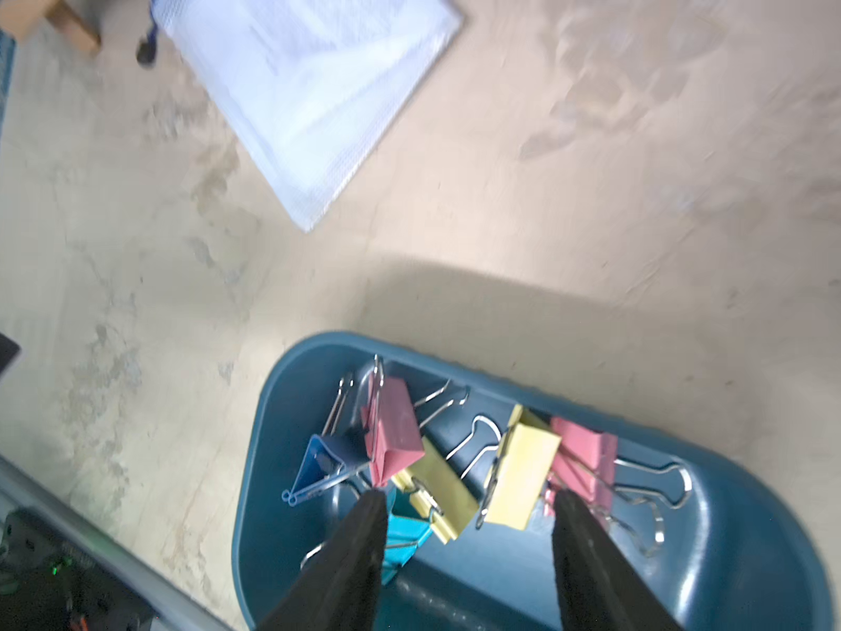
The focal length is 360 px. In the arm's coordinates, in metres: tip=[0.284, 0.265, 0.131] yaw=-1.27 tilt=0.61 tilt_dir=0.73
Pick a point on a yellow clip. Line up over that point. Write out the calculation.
Yellow clip: at (522, 475)
Going straight down, the gripper lands at: (521, 434)
Error right in the picture: about 0.000 m
Error up in the picture: about -0.020 m
Picture right, in the arm's axes = (cos(yaw), sin(yaw)) = (cos(-1.27), sin(-1.27)) = (0.296, -0.955)
Picture up, in the arm's axes = (-sin(yaw), cos(yaw)) = (0.955, 0.296)
Move = error right * picture right + error up * picture up = 0.000 * (0.296, -0.955) + (-0.020) * (0.955, 0.296) = (-0.019, -0.006) m
Goal = tip + move = (0.284, 0.265) + (-0.019, -0.006) = (0.265, 0.259) m
Length of the move = sqrt((-0.019)^2 + (-0.006)^2) = 0.01992 m
Lined up before the move (within 0.02 m)? 0.01992 < 0.02, so yes
